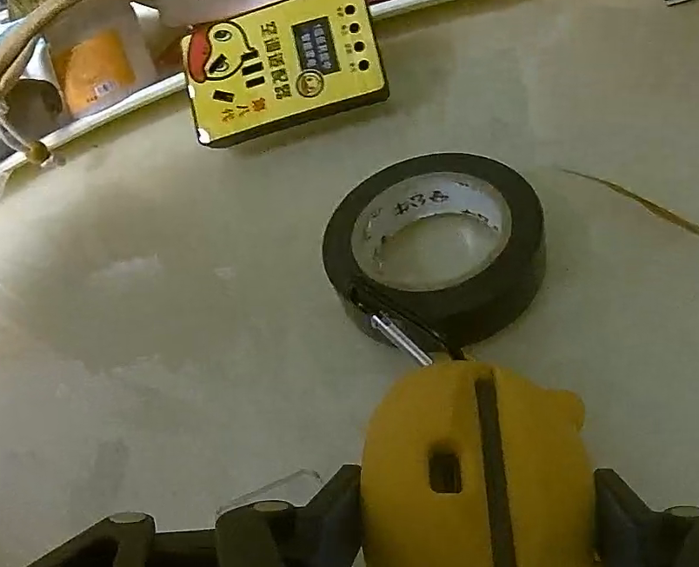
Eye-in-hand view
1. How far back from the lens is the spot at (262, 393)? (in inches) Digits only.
8.3
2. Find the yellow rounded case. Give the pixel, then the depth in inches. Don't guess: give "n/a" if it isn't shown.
(480, 505), 4.3 in
